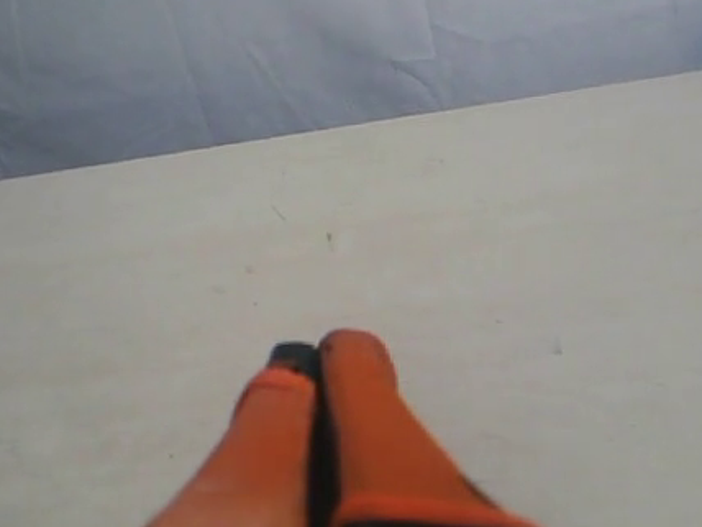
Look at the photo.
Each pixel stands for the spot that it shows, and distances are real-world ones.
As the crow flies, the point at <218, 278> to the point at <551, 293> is 21.0 centimeters.
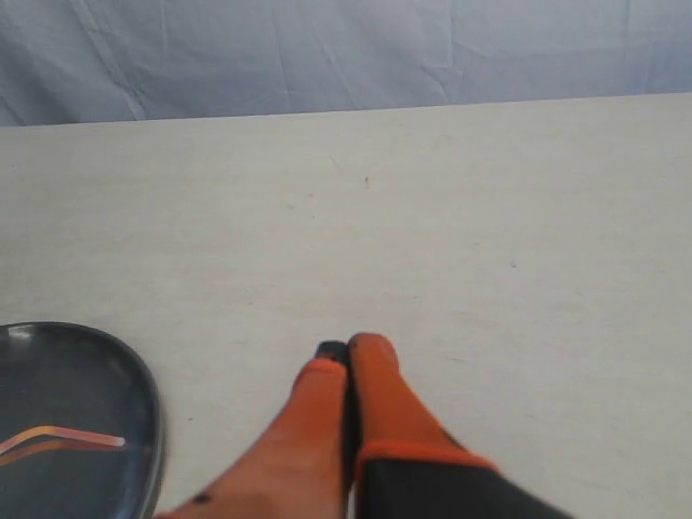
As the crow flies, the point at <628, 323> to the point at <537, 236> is 10.4 centimeters.
